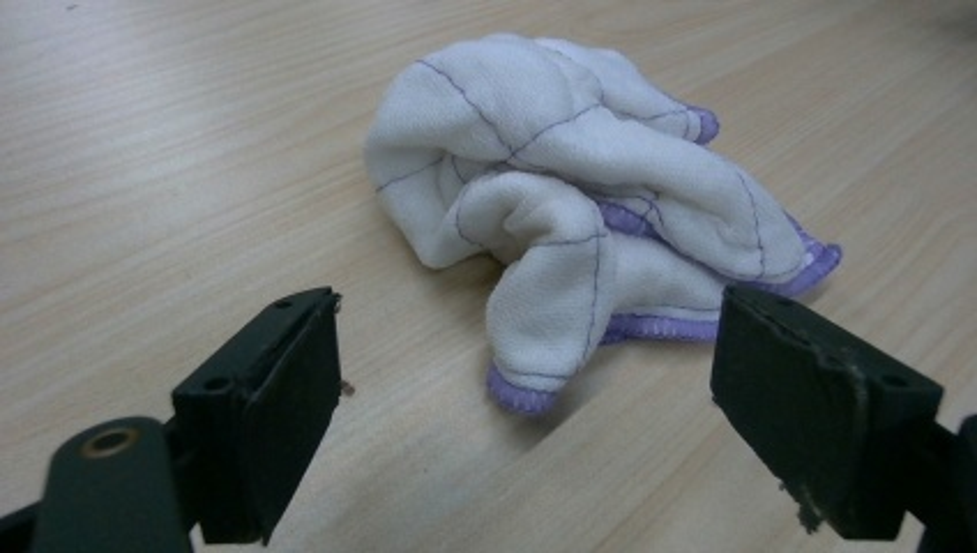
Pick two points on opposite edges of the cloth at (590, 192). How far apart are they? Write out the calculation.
Actual size ≈ 10.2 cm
Endpoints: (499, 34), (674, 338)
Apparent size = √((674 − 499)² + (338 − 34)²) = 351 px
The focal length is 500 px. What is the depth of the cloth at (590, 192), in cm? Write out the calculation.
Depth = focal length × actual size ÷ apparent size = 500 × 10.2 ÷ 351 = 14.5 cm
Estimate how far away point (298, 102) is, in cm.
20.5
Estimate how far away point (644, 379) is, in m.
0.145
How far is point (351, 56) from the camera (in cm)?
23.0
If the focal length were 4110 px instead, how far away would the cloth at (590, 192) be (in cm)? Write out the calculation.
Depth = focal length × actual size ÷ apparent size = 4110 × 10.2 ÷ 351 = 119.4 cm
